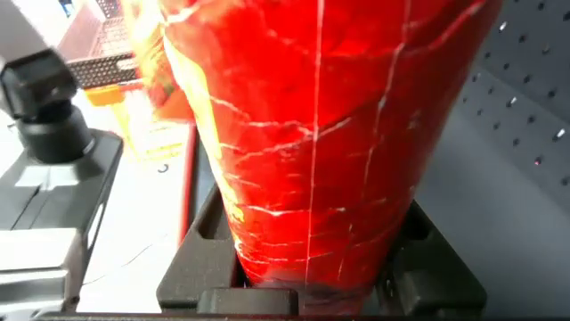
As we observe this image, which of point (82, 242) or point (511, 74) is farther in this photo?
point (82, 242)

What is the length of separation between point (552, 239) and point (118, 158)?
567 mm

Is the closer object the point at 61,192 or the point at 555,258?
the point at 555,258

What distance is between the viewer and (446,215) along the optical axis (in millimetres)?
263

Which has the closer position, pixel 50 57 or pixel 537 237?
pixel 537 237

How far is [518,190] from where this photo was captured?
0.263m

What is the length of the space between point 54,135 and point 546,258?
0.579 m

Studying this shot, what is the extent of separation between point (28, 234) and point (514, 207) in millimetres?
525

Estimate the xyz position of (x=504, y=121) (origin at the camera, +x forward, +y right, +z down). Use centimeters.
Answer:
(28.6, 21.9, -3.9)

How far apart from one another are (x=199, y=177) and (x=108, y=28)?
37.25 inches

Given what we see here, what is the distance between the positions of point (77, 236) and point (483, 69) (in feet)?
1.689

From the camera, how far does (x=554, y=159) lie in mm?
244

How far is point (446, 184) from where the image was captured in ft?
0.928

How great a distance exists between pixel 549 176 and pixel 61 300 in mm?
496

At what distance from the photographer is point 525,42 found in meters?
0.261

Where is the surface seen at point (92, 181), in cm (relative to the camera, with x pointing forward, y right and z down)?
(45.0, -29.0, 3.1)

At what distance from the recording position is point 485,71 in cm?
30.2

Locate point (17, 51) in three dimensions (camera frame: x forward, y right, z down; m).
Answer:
(0.365, -0.326, -0.136)

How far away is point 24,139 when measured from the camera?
1.396 ft

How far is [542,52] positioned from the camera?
0.248 metres

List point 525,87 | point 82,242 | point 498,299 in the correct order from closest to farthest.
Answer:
1. point 498,299
2. point 525,87
3. point 82,242

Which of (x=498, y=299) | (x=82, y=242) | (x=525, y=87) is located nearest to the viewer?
(x=498, y=299)

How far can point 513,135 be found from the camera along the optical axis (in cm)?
27.9
